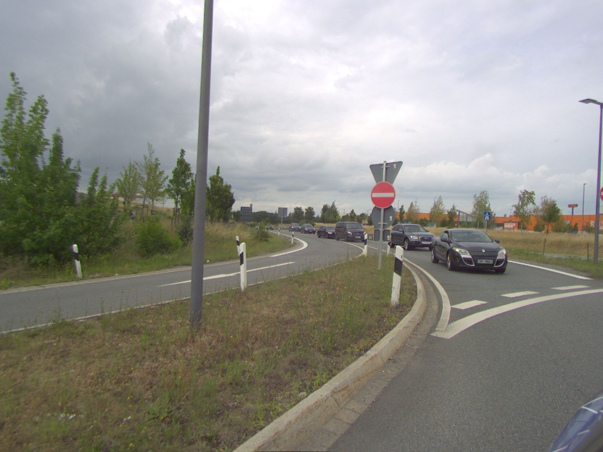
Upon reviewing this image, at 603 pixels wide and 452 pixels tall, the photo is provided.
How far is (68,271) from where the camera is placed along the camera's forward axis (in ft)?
37.4

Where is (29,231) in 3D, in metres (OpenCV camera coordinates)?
(-10.29, 0.18, 13.93)

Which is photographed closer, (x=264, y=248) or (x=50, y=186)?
(x=50, y=186)

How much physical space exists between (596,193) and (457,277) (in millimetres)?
7366

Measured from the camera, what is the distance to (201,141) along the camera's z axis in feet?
15.0

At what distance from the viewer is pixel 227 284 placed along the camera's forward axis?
9.26m

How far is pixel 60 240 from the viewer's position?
45.4 ft

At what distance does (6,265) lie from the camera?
12904 millimetres

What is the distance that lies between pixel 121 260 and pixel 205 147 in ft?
37.3

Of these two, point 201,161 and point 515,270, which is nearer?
point 201,161

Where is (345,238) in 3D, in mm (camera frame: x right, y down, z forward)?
(4141, 1109, 35183)

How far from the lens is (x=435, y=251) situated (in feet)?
51.1

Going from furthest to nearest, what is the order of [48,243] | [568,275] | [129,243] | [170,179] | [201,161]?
1. [170,179]
2. [129,243]
3. [48,243]
4. [568,275]
5. [201,161]

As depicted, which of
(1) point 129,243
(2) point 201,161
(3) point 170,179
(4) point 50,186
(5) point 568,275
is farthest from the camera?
(3) point 170,179

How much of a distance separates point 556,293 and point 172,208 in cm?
2800

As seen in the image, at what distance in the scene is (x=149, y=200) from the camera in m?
26.9

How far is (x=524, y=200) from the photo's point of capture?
149ft

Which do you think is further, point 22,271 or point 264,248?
point 264,248

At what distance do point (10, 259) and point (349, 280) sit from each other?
12.1m

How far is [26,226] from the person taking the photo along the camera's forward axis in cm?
1365

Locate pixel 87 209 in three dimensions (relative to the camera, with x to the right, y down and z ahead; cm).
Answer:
(-855, -65, 1476)

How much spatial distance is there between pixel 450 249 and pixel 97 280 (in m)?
11.5

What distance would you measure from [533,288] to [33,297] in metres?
11.4
